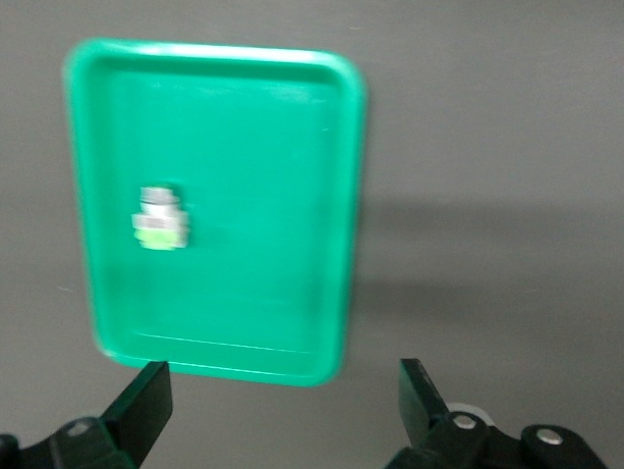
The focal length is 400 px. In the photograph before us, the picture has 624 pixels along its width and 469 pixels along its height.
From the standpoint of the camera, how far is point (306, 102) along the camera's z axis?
362 millimetres

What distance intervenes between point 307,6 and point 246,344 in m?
0.345

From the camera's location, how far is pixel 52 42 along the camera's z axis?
36.8cm

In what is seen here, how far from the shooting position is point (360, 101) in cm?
33.4

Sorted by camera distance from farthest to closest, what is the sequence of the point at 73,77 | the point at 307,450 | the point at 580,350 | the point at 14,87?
the point at 307,450 → the point at 580,350 → the point at 14,87 → the point at 73,77

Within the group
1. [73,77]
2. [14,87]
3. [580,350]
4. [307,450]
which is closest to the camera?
[73,77]

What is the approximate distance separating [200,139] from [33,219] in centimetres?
21.3

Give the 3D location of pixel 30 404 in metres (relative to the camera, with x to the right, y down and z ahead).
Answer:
(-0.364, 0.219, 0.503)

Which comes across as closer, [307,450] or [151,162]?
[151,162]

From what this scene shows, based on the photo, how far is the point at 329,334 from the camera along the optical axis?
0.402m

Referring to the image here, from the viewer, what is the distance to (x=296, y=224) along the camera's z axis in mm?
398

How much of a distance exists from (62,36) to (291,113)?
0.741 ft

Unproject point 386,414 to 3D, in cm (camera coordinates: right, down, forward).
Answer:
(8.7, 21.0, 45.8)

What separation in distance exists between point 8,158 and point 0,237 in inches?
3.62

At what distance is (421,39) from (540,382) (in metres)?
0.376

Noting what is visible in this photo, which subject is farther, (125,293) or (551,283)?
(125,293)

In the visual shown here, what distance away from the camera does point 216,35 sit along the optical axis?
0.354 metres

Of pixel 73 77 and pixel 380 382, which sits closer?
pixel 73 77

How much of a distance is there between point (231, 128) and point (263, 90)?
0.047 metres

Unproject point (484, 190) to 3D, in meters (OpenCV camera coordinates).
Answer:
(0.163, -0.042, 0.373)

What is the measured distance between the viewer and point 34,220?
1.393 ft

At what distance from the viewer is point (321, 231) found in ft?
1.304

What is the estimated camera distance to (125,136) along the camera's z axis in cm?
38.7
